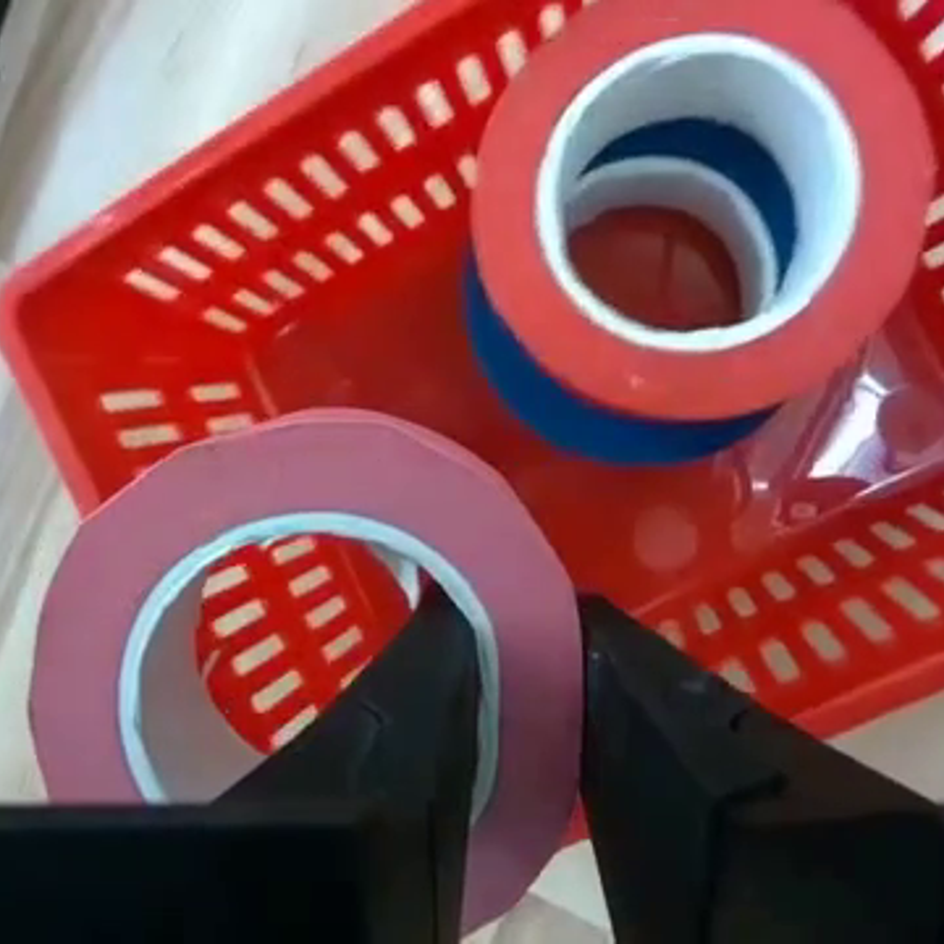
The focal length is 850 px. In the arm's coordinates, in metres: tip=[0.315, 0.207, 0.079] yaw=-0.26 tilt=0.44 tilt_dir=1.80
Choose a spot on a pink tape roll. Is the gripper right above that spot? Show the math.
Pink tape roll: at (350, 473)
Spot straight below the gripper: (521, 628)
Offset right in the picture ≈ -0.015 m
Offset up in the picture ≈ 0.019 m
Picture right, in the arm's axes = (cos(yaw), sin(yaw)) = (cos(-0.26), sin(-0.26)) = (0.966, -0.257)
Picture up, in the arm's axes = (-sin(yaw), cos(yaw)) = (0.257, 0.966)
Move = offset right · picture right + offset up · picture up = -0.015 · (0.966, -0.257) + 0.019 · (0.257, 0.966) = (-0.010, 0.022) m
Goal = tip + move = (0.315, 0.207) + (-0.010, 0.022) = (0.305, 0.229) m
Distance to move = √((-0.010)² + 0.022²) = 0.024 m
Lined up (within 0.02 m)? 0.024 ≥ 0.02, so no
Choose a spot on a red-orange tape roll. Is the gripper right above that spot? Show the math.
Red-orange tape roll: at (777, 66)
Spot straight below the gripper: (521, 628)
Offset right in the picture ≈ 0.035 m
Offset up in the picture ≈ 0.075 m
Picture right, in the arm's axes = (cos(yaw), sin(yaw)) = (cos(-0.26), sin(-0.26)) = (0.966, -0.257)
Picture up, in the arm's axes = (-sin(yaw), cos(yaw)) = (0.257, 0.966)
Move = offset right · picture right + offset up · picture up = 0.035 · (0.966, -0.257) + 0.075 · (0.257, 0.966) = (0.053, 0.063) m
Goal = tip + move = (0.315, 0.207) + (0.053, 0.063) = (0.368, 0.270) m
Distance to move = √(0.053² + 0.063²) = 0.082 m
Lined up (within 0.02 m)? 0.082 ≥ 0.02, so no
